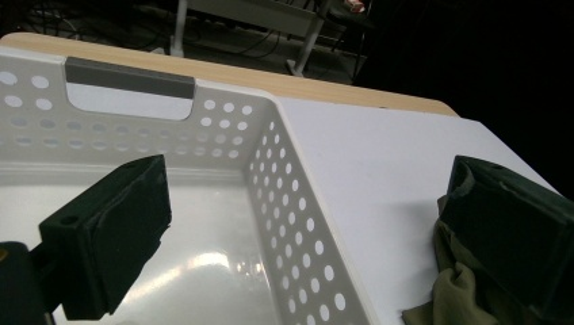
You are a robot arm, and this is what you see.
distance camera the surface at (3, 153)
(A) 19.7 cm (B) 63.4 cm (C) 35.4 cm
A
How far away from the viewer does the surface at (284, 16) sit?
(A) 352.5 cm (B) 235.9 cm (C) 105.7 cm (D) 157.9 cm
D
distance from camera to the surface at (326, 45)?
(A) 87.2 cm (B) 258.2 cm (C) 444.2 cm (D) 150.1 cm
B
